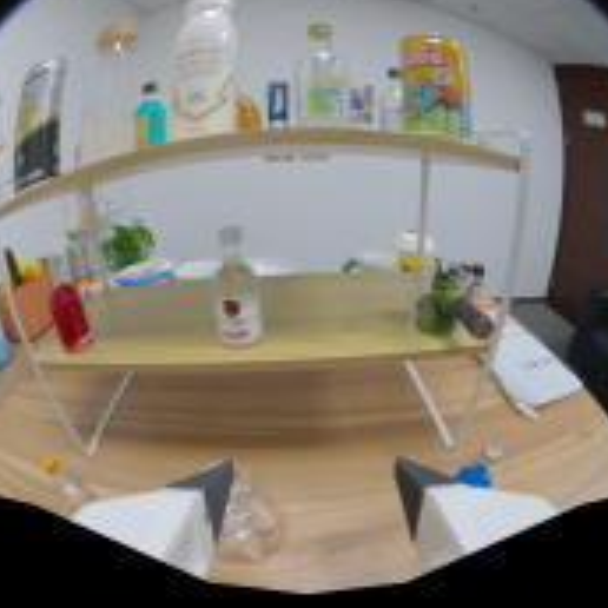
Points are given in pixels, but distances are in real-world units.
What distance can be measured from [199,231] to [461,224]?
1.918 meters

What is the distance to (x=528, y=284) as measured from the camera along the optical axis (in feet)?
7.747

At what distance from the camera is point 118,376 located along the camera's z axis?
18.15 inches

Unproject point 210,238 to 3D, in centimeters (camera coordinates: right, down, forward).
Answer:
(-64.6, -45.6, 204.0)

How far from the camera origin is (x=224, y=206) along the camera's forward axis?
1.954m

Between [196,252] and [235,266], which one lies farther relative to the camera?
[196,252]

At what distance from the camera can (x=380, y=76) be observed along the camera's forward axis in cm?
160.0

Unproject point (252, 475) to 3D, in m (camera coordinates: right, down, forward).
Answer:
(-0.044, 0.145, 0.231)

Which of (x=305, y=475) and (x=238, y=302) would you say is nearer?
(x=238, y=302)

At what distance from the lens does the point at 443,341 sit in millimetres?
258

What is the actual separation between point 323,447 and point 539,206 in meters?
2.867

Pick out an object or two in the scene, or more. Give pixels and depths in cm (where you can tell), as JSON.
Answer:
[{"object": "clear glass", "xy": [252, 524]}, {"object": "bench", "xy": [337, 450], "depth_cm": 33.7}, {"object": "shelf bottle", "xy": [235, 291], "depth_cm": 23.3}]

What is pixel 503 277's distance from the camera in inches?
90.71

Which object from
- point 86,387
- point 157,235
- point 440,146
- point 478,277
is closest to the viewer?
point 440,146

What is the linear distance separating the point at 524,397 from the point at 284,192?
6.110ft

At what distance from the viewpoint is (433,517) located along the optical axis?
75 millimetres

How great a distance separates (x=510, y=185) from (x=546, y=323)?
4.050ft

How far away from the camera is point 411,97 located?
180 mm
